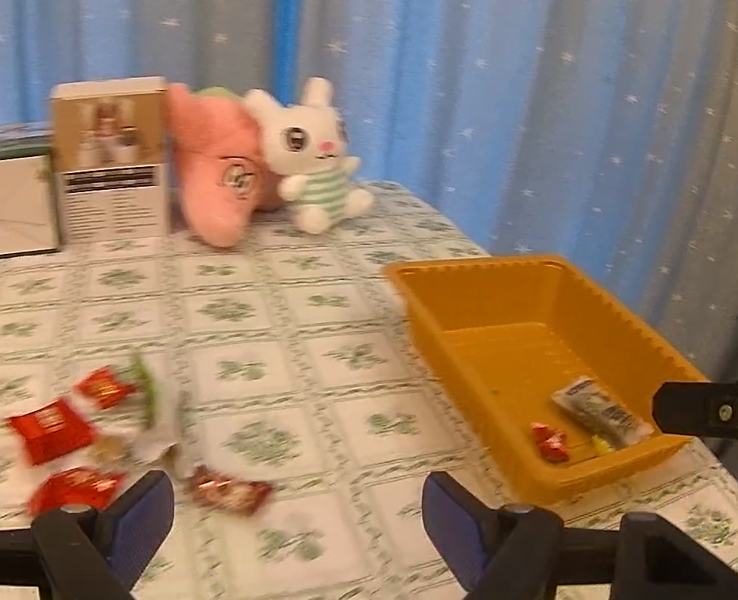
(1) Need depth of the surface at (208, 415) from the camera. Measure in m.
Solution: approximately 0.400 m
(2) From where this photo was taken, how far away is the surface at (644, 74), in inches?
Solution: approximately 35.9 in
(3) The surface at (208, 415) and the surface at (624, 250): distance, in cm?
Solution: approximately 100.1 cm
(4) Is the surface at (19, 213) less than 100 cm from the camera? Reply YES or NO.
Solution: YES
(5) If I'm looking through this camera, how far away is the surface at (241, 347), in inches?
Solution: approximately 18.8 in
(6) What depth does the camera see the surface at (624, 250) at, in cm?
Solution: approximately 112.5 cm
